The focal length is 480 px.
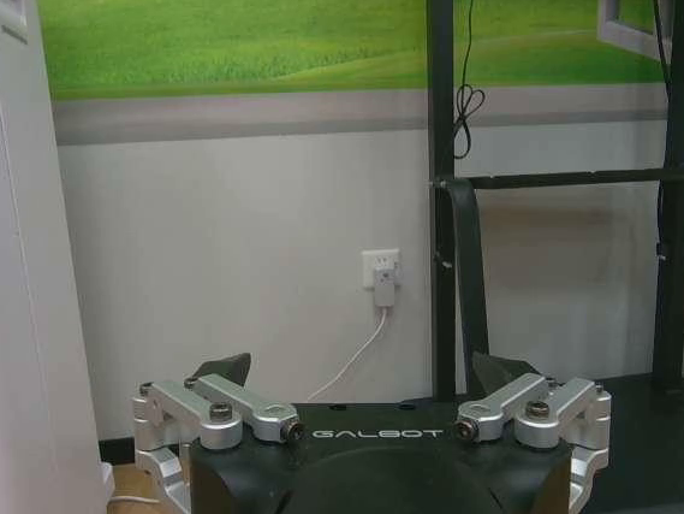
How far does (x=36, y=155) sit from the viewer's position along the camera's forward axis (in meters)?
0.649

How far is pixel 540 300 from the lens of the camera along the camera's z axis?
113.6cm

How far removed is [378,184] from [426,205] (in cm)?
11.9

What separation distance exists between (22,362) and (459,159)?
2.884ft

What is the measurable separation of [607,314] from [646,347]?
0.146m

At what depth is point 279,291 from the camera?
1032mm

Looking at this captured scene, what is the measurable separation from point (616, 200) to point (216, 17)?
97.9cm

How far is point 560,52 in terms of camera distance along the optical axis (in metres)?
1.040

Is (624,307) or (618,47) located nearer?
(618,47)

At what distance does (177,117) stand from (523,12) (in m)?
0.765

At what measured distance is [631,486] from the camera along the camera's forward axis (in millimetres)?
778

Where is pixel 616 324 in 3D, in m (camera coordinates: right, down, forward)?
(0.683, 0.169, 1.180)

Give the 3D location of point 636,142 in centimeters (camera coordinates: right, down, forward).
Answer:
(69.1, -26.8, 110.7)

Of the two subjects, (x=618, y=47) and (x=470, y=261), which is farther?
(x=618, y=47)

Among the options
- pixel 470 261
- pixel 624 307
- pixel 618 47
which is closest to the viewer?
pixel 470 261

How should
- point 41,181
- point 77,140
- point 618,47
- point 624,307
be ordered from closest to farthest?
point 41,181 < point 77,140 < point 618,47 < point 624,307

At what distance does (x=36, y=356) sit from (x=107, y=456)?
528 millimetres

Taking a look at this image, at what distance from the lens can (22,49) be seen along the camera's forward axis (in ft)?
2.055

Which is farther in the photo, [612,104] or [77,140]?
[612,104]

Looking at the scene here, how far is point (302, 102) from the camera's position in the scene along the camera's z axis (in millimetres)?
972

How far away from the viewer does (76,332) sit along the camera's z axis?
0.746m

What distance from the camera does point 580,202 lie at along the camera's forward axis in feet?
3.638

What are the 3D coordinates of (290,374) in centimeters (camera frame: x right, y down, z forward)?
(-11.7, 26.6, 106.7)
